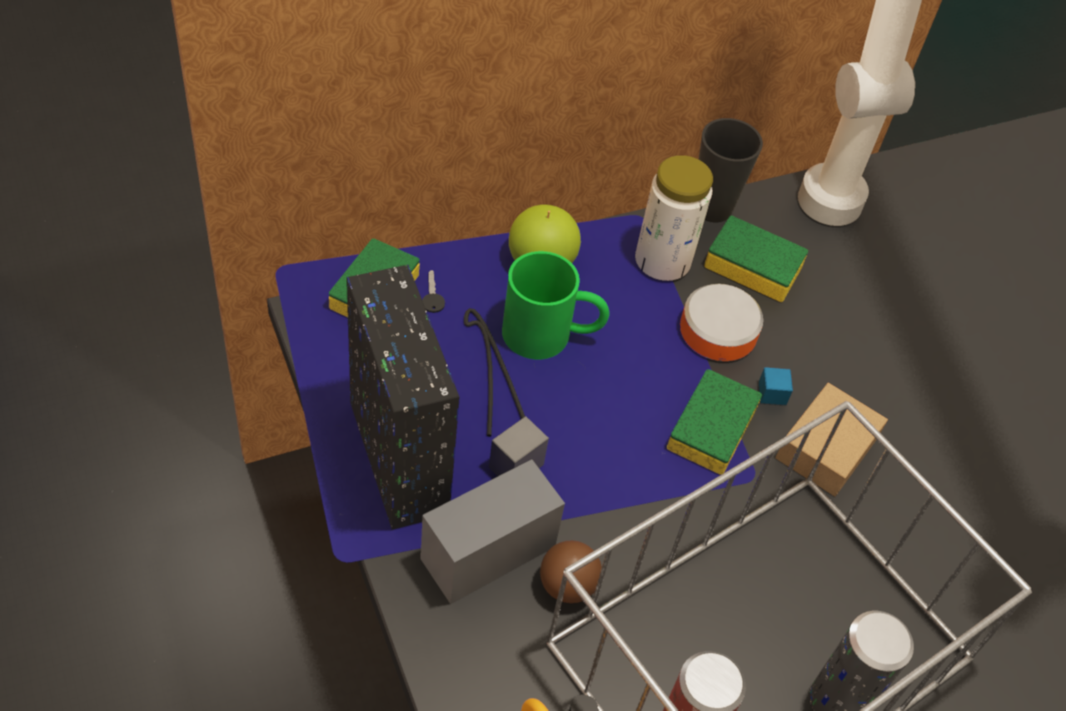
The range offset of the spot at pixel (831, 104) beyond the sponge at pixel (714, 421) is 0.70 m.
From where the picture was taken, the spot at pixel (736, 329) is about 1.37 m away.
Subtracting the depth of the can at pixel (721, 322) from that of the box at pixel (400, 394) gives -0.29 m.
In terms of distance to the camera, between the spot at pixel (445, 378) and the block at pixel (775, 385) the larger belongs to the block at pixel (775, 385).
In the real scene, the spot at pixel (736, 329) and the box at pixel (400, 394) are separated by 0.44 m, point to point.
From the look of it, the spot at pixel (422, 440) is 1.12 m from the camera.
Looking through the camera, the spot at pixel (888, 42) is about 1.34 m away.
